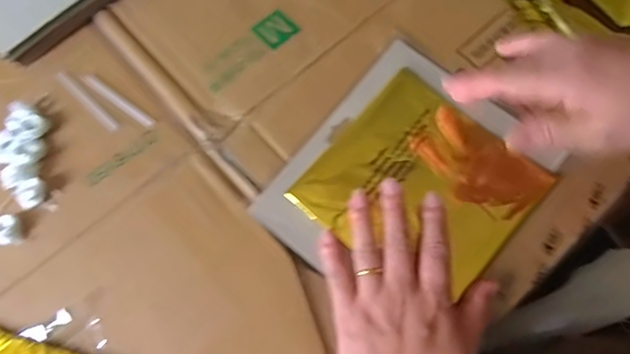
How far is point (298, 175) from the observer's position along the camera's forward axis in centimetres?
37.5

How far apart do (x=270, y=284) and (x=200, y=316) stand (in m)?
0.053

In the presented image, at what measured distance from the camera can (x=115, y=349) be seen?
337 millimetres

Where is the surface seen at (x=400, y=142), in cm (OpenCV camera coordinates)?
(6.8, -2.7, 37.9)

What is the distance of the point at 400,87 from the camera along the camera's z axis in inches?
15.78

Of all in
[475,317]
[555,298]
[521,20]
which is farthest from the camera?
[555,298]

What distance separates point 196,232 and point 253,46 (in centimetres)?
17.3

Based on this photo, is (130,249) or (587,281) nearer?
(130,249)

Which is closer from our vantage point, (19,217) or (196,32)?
(19,217)

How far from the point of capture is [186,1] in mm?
446

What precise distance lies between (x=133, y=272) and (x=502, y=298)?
0.878 ft

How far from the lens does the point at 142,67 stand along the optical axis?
425 mm

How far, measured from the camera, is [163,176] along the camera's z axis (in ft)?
1.252

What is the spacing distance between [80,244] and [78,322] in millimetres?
57

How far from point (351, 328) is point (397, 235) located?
0.070 meters

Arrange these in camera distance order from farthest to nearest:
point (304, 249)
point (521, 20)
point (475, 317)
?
point (521, 20), point (304, 249), point (475, 317)

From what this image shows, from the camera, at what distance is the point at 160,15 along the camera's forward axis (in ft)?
1.454

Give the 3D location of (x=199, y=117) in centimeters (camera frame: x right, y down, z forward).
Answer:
(-9.6, -5.0, 40.1)

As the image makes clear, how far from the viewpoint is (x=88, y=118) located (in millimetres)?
407

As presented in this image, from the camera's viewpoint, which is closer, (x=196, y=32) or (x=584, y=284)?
(x=196, y=32)

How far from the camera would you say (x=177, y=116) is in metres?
0.404

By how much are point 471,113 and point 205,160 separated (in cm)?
21.8

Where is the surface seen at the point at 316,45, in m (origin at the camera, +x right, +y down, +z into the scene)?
(0.001, -0.116, 0.427)
